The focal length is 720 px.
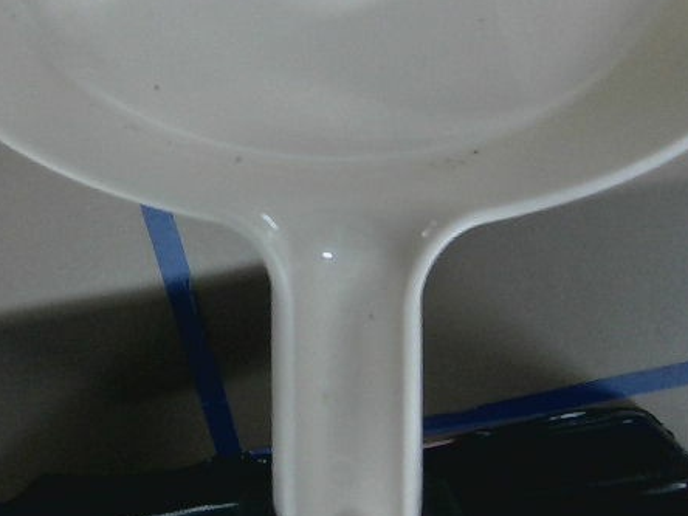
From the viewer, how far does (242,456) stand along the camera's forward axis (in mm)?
269

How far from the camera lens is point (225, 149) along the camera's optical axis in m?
0.19

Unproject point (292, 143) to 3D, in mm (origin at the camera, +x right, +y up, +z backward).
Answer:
(-14, 31, -196)

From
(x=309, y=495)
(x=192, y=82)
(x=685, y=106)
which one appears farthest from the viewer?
(x=192, y=82)

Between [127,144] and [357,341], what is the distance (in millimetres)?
81

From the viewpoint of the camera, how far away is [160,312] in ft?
0.82

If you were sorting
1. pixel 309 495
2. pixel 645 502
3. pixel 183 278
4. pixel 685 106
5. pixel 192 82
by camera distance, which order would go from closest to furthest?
pixel 309 495 < pixel 685 106 < pixel 192 82 < pixel 645 502 < pixel 183 278

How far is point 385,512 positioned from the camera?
14.2 centimetres

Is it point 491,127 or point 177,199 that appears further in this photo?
point 491,127

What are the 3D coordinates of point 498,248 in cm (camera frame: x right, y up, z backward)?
(5.2, 0.3, -25.0)

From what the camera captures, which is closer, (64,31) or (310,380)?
(310,380)

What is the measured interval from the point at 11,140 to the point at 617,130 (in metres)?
0.14

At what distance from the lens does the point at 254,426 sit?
267 mm

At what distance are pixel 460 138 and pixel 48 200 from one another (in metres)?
0.13

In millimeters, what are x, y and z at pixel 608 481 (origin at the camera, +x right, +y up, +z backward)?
(83, -70, -231)

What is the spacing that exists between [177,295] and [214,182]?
0.08 meters

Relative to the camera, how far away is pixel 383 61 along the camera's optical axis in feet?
0.65

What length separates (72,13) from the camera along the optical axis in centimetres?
19.0

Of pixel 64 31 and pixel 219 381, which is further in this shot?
pixel 219 381

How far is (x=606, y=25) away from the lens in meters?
0.20

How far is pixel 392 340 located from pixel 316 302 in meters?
0.02

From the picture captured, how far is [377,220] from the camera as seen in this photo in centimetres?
15.1

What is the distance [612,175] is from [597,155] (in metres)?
0.01
